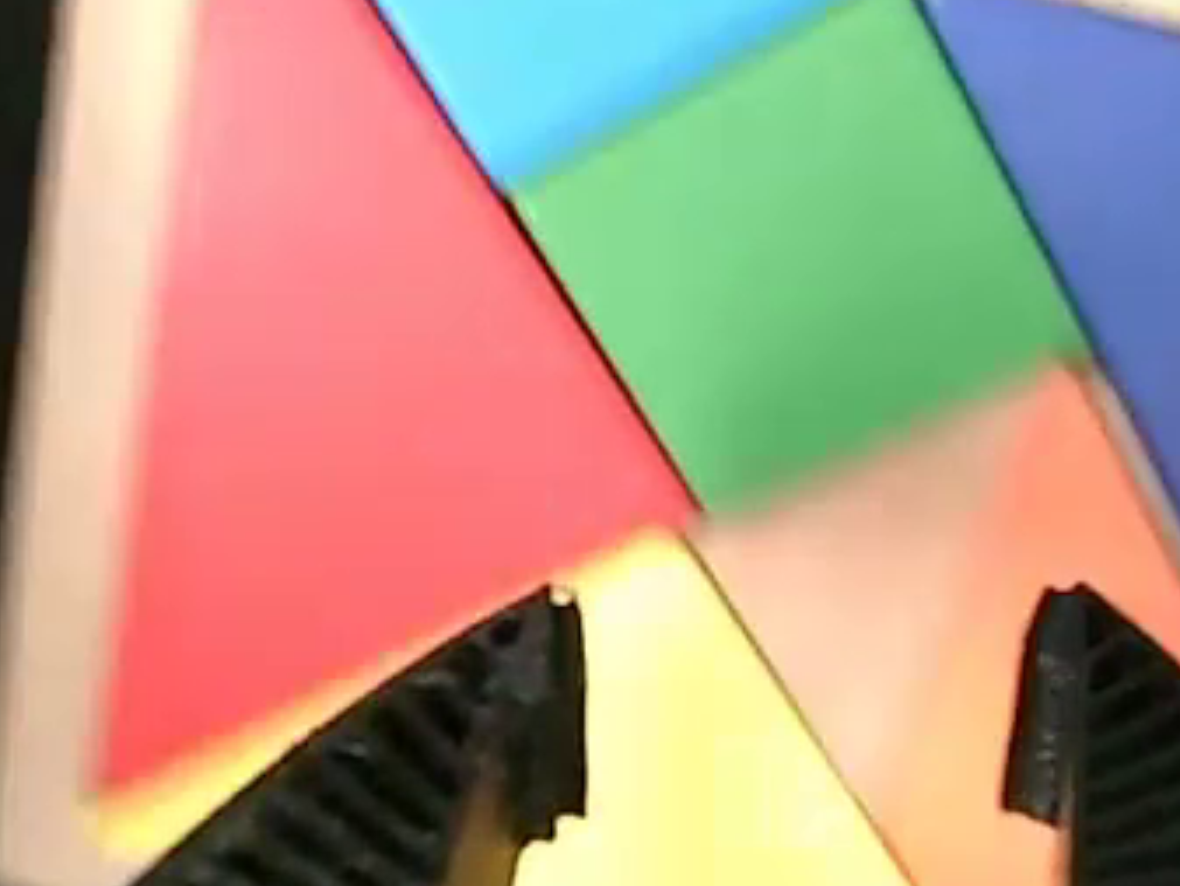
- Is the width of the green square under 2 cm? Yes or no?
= no
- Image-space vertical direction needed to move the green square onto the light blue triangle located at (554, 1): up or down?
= up
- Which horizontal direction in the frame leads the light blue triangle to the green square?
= right
